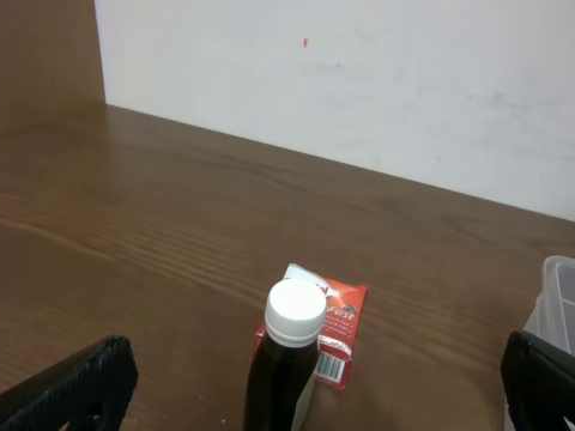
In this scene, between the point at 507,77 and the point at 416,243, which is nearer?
the point at 416,243

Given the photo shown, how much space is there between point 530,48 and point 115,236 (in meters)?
0.541

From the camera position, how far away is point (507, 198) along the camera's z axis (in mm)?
566

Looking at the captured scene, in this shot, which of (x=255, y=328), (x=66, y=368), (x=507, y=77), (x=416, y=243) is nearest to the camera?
(x=66, y=368)

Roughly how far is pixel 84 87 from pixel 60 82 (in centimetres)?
5.0

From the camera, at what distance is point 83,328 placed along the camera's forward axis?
0.992 feet

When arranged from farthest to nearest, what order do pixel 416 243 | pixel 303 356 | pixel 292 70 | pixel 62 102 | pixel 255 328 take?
pixel 62 102 > pixel 292 70 > pixel 416 243 > pixel 255 328 > pixel 303 356

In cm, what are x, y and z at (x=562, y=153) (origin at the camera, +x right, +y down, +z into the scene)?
(38.2, -8.6, 51.4)

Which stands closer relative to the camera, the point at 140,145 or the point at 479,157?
the point at 479,157

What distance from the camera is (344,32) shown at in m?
0.544

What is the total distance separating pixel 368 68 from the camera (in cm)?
55.5

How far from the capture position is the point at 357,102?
0.581 metres

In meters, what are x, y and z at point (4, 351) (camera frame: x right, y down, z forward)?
(-0.196, 0.094, 0.279)

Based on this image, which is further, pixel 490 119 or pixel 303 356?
pixel 490 119

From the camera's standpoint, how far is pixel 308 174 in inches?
22.83

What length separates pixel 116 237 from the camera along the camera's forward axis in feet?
1.324

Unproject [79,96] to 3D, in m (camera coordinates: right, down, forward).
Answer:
(-0.353, -0.203, 0.681)

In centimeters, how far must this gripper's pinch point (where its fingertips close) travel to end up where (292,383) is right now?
12.0

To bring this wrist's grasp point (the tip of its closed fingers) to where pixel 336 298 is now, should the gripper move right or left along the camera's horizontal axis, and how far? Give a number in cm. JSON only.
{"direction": "right", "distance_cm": 3.4}

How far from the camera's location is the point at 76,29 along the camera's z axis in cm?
64.3

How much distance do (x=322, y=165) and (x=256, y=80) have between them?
0.171 meters

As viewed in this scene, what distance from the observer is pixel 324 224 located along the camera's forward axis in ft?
1.533

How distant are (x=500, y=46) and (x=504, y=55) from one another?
0.014m

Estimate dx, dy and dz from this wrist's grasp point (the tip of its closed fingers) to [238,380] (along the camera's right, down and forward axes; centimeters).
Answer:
(-3.9, 8.3, 18.4)

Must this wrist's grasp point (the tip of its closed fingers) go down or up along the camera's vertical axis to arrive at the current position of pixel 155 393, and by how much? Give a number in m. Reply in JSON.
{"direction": "down", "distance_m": 0.085}

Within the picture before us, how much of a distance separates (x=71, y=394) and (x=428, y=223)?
481 mm

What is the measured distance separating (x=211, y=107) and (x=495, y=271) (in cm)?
50.3
